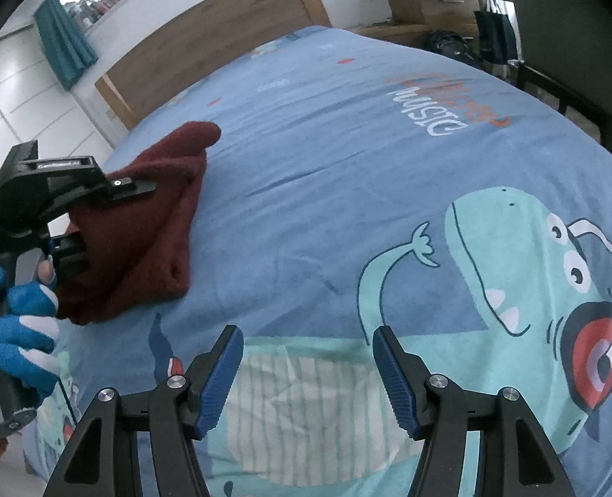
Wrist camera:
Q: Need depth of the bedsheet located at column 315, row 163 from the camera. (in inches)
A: 9.3 in.
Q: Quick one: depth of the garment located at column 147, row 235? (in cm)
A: 20.3 cm.
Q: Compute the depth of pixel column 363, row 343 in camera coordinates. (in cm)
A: 12.8 cm.
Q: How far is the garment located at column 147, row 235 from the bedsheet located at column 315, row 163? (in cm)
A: 16.9 cm.
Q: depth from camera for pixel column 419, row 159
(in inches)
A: 7.6 in.
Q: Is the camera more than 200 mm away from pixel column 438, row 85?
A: Yes.
